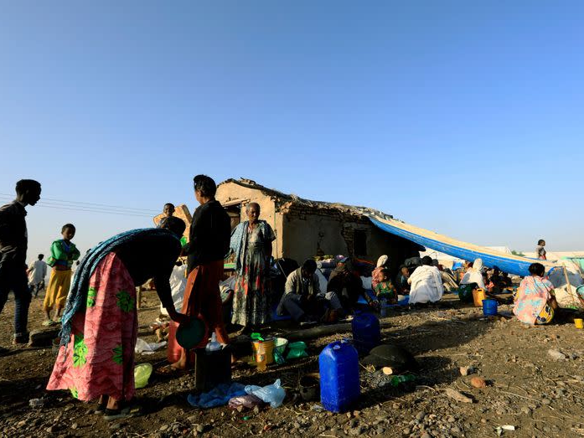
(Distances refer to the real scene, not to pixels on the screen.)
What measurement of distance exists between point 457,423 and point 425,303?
5.36 metres

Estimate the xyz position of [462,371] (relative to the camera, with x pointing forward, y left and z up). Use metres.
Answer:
(3.31, -1.69, -1.51)

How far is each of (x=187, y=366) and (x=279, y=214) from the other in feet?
21.9

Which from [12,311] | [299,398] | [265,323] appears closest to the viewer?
[299,398]

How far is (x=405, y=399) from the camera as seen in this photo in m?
2.78

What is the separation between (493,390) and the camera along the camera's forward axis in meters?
2.91

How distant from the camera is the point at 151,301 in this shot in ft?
29.2

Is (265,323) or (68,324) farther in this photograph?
(265,323)

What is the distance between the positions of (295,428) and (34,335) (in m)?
3.83

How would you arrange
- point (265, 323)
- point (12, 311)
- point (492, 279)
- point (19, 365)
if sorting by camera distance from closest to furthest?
point (19, 365) → point (265, 323) → point (12, 311) → point (492, 279)

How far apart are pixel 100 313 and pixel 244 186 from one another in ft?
30.2

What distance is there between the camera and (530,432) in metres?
2.24

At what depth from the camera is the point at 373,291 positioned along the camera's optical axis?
7.92 meters

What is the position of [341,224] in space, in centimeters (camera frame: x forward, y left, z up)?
(1148, -168, -21)

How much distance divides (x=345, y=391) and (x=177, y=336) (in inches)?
58.7

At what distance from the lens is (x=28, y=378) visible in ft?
11.3

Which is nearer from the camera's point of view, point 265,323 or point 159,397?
point 159,397

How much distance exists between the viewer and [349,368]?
2.61 m

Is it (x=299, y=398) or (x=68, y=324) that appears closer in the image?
(x=68, y=324)

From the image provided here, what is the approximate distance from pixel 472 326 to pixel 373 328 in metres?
2.46

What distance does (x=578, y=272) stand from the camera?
927 centimetres

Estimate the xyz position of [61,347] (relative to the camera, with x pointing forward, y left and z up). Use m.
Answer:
(2.42, 1.59, -0.89)

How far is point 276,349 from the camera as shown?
3709 mm
